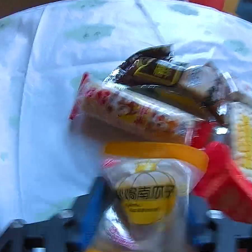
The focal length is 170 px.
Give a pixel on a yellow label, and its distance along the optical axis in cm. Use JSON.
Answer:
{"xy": [146, 192], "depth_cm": 9.2}

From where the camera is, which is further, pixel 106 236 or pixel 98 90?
pixel 98 90

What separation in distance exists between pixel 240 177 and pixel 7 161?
7.23 inches

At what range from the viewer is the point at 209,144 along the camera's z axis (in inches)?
4.78

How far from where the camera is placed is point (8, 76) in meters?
0.157

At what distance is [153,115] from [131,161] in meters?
0.038

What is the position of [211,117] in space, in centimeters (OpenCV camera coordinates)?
(7.3, -0.8, 13.4)

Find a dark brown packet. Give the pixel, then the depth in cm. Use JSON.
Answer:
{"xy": [151, 71], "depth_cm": 14.5}

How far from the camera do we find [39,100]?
14.9cm

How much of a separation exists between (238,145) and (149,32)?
180 millimetres

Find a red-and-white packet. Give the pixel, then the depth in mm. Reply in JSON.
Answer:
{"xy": [132, 113], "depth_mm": 128}

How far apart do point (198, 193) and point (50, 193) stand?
108 millimetres

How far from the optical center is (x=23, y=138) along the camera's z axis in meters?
0.130

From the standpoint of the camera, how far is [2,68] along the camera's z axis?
160 mm

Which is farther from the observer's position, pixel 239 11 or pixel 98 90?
pixel 239 11

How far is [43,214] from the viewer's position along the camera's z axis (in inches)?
4.17

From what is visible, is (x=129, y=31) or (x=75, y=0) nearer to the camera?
(x=129, y=31)

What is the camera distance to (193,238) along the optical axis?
0.199 feet

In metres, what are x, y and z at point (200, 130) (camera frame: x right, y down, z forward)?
(0.060, 0.003, 0.130)

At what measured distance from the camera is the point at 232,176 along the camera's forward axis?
10.0cm
